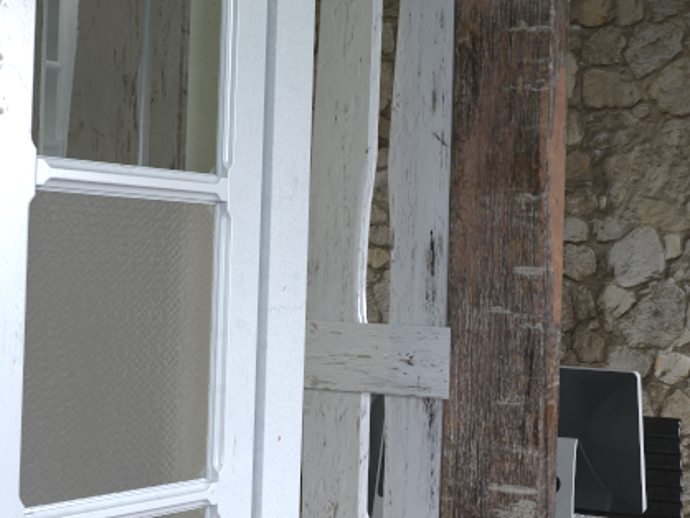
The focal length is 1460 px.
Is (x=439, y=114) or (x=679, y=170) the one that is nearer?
(x=439, y=114)

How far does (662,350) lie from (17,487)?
149 inches

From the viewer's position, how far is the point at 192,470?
2.08 metres

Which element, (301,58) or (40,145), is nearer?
(40,145)

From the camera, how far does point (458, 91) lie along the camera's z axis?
2.42 meters

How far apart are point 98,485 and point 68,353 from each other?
7.2 inches

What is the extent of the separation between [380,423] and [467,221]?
1.84 meters

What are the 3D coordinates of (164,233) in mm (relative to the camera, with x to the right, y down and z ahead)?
(-245, -35, 2016)

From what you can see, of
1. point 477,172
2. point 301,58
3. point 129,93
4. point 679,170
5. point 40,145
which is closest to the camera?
point 40,145

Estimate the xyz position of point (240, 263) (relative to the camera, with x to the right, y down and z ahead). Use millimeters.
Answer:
(-150, 6, 2128)

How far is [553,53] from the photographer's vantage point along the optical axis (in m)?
2.34

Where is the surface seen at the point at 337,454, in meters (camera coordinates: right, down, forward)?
(-0.01, 0.34, 2.56)

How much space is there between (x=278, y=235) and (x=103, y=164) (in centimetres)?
35

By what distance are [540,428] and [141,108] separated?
830mm

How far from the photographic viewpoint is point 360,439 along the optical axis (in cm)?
253

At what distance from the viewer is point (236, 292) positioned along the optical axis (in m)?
2.12

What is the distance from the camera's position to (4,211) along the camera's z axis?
5.78 feet

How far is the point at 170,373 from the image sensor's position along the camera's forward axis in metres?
2.04

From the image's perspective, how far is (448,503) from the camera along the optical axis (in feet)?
7.94

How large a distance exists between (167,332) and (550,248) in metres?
0.66

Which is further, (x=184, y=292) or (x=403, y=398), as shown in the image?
(x=403, y=398)

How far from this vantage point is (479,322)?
239 cm

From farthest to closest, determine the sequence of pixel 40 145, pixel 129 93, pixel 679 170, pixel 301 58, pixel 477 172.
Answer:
pixel 679 170 → pixel 477 172 → pixel 301 58 → pixel 129 93 → pixel 40 145
